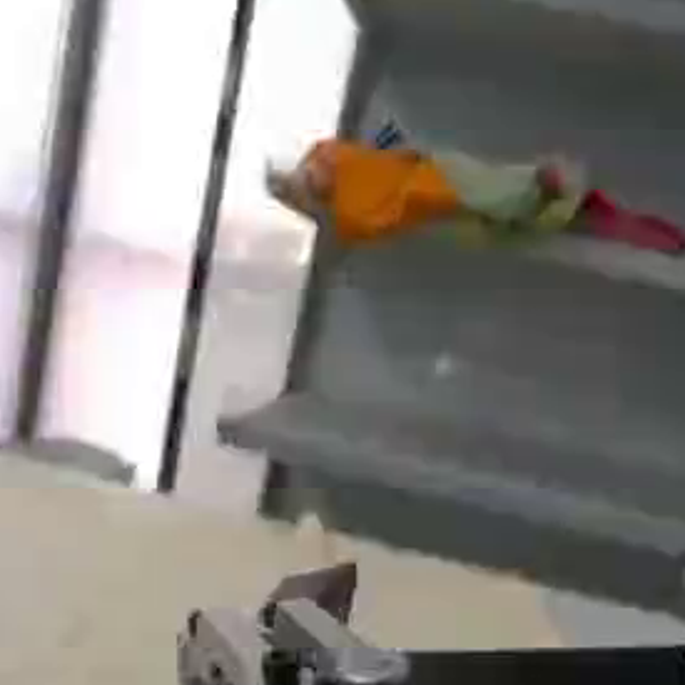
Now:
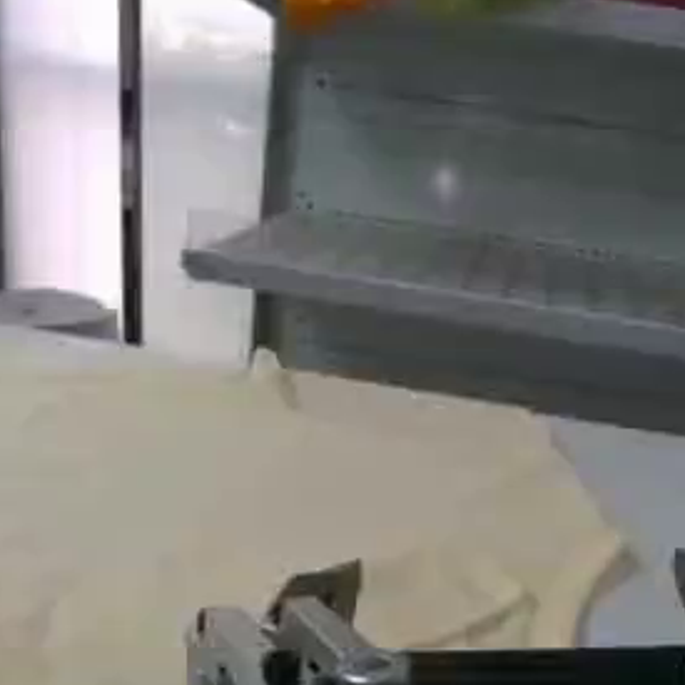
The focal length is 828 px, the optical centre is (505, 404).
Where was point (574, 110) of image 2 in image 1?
[570, 324]
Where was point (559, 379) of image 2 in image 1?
[542, 561]
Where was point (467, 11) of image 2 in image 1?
[487, 243]
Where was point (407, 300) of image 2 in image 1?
[413, 477]
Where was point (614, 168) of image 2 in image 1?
[602, 374]
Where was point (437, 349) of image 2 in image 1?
[431, 525]
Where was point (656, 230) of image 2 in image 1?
[637, 431]
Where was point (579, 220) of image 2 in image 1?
[569, 417]
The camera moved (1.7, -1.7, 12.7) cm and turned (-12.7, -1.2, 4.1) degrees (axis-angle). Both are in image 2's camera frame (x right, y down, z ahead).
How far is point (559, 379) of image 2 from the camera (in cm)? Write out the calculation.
Same point in image 1: (542, 561)
Lens distortion: small
Corrected for the turn = (542, 561) rotated by (12.7, 1.2, -4.1) degrees = (563, 372)
Shift in y = 372 - 379 = -7 px, too small to triangulate
Depth by eye ~ 140.8 cm
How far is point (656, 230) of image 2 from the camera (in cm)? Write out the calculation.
Same point in image 1: (637, 431)
Lens distortion: small
Corrected for the turn = (637, 431) rotated by (12.7, 1.2, -4.1) degrees = (653, 235)
Shift in y = 235 - 230 = 5 px, too small to triangulate
Depth by eye ~ 133.6 cm
